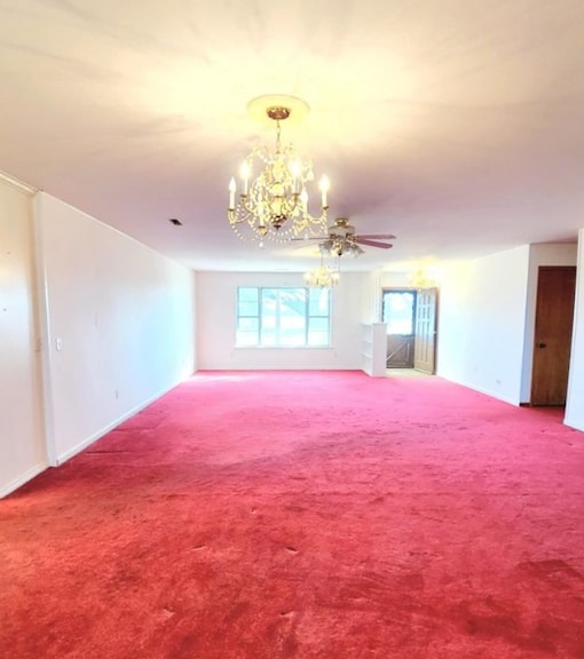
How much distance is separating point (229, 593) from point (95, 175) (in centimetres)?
282

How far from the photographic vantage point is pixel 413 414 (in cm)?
526

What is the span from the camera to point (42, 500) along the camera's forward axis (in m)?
2.78

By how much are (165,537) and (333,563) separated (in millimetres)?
1021

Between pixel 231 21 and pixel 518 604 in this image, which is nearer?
pixel 231 21

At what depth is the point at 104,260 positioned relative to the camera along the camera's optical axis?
171 inches

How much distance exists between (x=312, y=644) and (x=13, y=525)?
80.6 inches

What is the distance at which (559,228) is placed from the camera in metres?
4.55

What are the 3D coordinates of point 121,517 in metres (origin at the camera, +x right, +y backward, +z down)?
(-1.13, -2.56, 1.25)

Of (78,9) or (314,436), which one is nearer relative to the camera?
(78,9)

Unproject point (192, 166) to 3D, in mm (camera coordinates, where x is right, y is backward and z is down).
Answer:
(-675, -2586, -1113)

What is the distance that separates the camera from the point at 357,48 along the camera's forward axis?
145cm

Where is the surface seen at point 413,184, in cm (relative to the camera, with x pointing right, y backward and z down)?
(95, -302, -114)

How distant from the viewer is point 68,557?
7.02 feet

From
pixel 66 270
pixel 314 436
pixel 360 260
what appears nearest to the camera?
pixel 66 270

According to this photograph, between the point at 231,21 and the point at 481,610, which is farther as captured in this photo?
the point at 481,610

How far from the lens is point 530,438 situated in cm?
426

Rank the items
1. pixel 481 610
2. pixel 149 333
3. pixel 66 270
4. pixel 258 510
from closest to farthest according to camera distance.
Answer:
pixel 481 610
pixel 258 510
pixel 66 270
pixel 149 333

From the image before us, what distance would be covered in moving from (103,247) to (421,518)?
4.09 metres

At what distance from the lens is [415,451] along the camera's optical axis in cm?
386

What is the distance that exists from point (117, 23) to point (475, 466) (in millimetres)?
3883

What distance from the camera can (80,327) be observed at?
12.5ft

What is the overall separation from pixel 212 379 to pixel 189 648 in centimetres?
626
